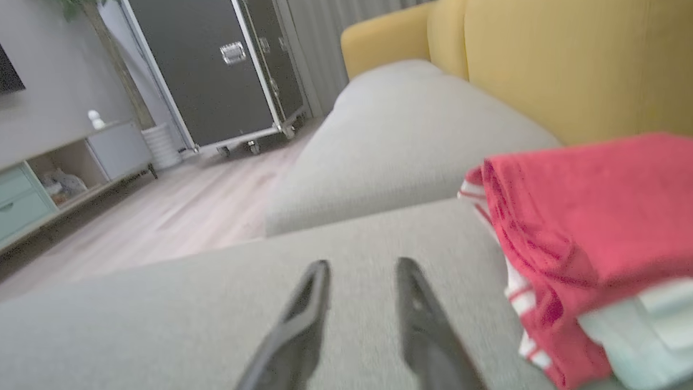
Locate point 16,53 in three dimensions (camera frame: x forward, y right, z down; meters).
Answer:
(2.445, -2.198, -0.942)

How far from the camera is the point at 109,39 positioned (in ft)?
9.939

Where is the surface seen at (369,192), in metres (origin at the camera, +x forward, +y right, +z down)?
(0.596, 0.038, -0.003)

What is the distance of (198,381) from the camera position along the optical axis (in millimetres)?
226

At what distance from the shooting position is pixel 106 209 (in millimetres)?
2517

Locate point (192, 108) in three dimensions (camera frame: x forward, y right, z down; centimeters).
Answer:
(269.4, -111.9, -62.2)

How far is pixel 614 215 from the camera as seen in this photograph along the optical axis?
7.34 inches

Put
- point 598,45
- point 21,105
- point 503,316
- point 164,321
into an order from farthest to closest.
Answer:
point 21,105, point 598,45, point 164,321, point 503,316

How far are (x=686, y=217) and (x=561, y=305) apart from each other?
0.085 meters

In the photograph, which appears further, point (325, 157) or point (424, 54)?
point (424, 54)

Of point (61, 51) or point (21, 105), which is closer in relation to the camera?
point (21, 105)

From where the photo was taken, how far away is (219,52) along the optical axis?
2.529 metres

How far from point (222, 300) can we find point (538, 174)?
0.893 feet

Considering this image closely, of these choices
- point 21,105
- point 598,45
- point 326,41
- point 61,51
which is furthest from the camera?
point 326,41

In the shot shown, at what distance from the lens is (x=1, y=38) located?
2377 millimetres

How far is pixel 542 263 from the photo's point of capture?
0.578ft

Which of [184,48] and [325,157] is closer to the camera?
[325,157]

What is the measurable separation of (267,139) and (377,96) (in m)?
1.884

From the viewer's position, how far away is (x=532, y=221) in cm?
20.0

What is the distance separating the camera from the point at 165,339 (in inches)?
11.01

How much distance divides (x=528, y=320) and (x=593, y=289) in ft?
0.117

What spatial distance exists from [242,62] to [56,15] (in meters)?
1.619

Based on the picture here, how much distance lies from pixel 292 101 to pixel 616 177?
3.078 m
